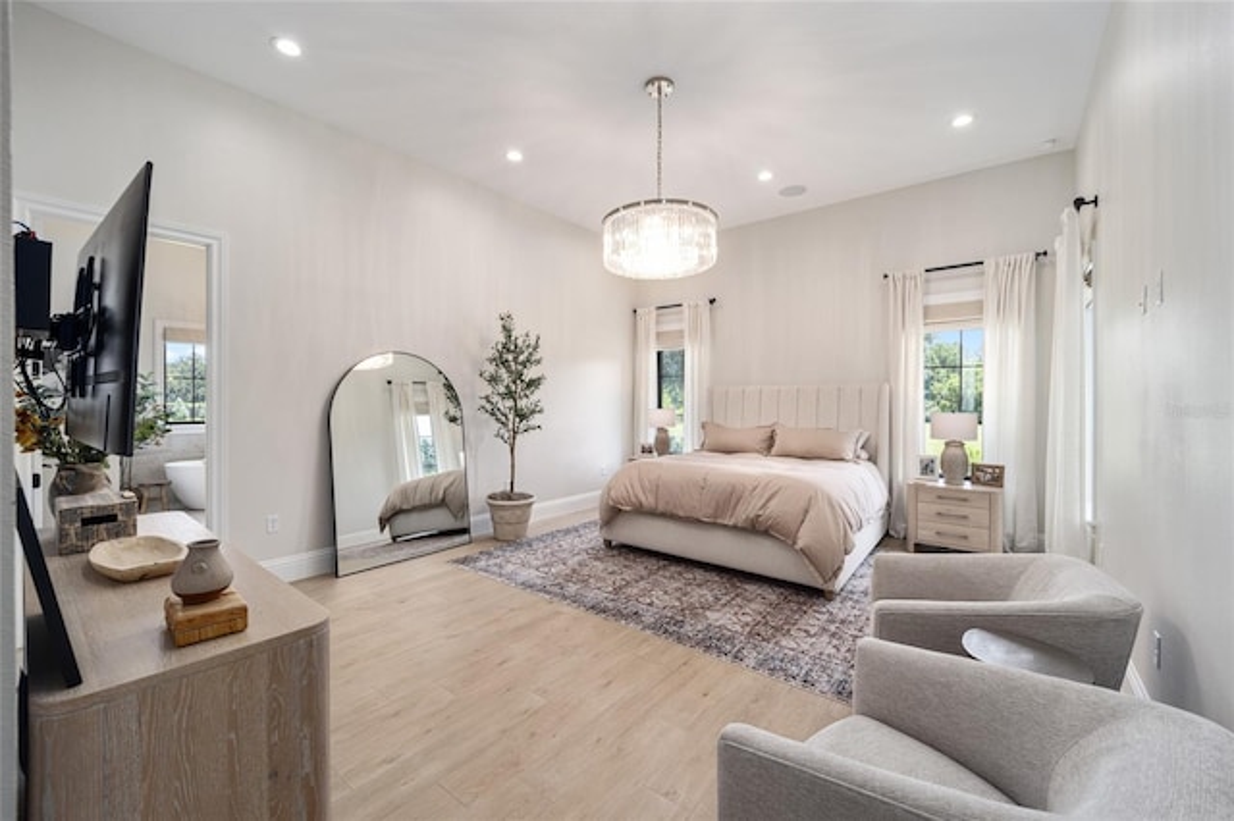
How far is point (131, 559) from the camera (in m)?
1.415
